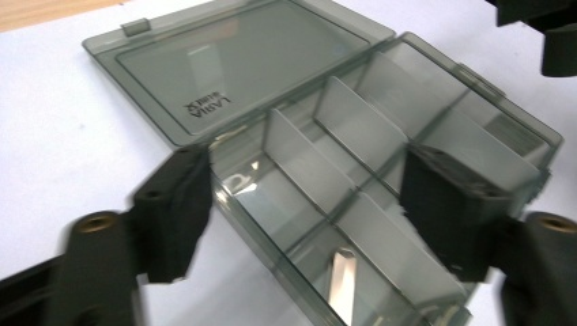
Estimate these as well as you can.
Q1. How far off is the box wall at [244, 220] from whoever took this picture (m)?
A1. That's 0.129 m.

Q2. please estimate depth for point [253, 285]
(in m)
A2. That's 0.151 m.

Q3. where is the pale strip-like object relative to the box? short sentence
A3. It is inside one of the box's compartments.

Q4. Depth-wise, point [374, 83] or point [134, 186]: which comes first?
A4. Point [134, 186] is nearer.

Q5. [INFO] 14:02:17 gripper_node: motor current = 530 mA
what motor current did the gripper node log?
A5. 530 mA

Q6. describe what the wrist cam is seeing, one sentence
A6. An open, smoky translucent plastic box with divided compartments sits on a white surface, with black gripper parts in the foreground.

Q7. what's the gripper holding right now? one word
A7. Nothing

